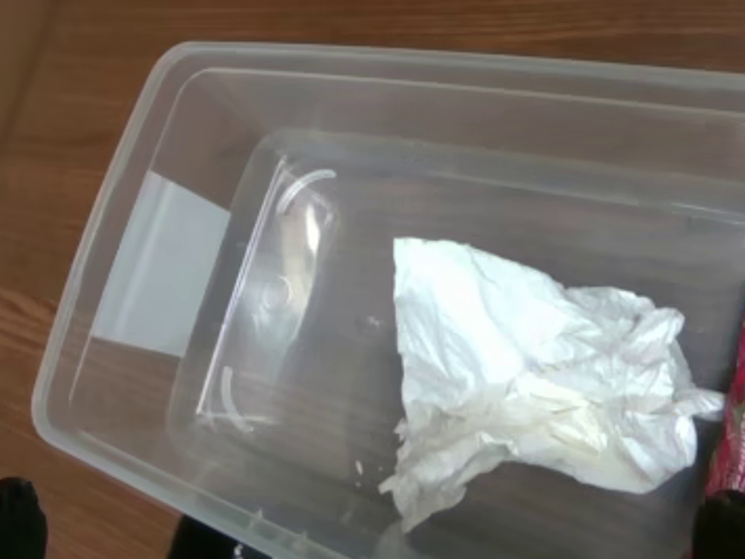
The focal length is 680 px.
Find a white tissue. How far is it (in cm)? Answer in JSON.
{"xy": [549, 386], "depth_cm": 27.1}
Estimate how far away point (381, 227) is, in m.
0.358
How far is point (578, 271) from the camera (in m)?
0.309
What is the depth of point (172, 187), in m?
0.329
